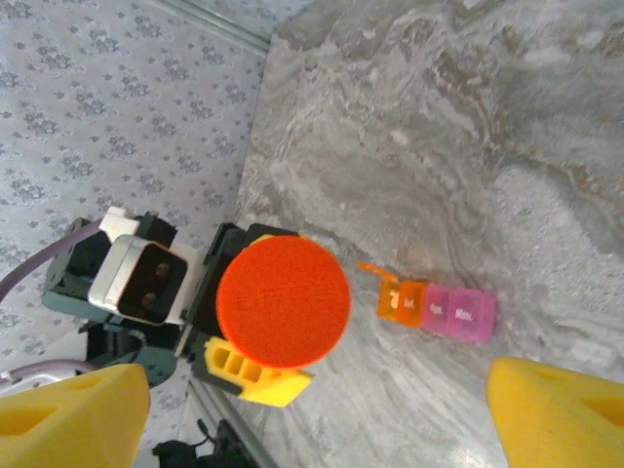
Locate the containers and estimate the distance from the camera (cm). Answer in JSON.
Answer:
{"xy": [435, 307], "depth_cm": 32.5}

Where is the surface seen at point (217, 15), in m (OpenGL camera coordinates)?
(-0.194, 0.445, -0.766)

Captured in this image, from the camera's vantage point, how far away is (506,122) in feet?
1.06

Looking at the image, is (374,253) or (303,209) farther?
(303,209)

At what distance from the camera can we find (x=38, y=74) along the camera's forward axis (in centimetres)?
64.3

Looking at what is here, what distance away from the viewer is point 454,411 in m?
0.32

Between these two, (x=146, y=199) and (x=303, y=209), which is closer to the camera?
(x=303, y=209)

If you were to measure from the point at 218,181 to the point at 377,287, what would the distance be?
0.53m

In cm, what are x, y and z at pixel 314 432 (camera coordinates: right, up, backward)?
(0.1, -24.3, -46.5)

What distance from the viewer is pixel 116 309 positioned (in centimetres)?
19.3

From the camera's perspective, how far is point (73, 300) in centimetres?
27.5

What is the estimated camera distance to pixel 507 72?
0.33 meters

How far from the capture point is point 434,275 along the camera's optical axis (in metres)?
0.36

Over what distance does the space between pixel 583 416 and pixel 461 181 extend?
31.3 cm

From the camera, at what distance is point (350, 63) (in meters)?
0.53

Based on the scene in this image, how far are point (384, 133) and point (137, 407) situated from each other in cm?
41.4

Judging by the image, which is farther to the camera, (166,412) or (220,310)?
(166,412)

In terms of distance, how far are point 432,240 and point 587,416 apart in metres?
0.31
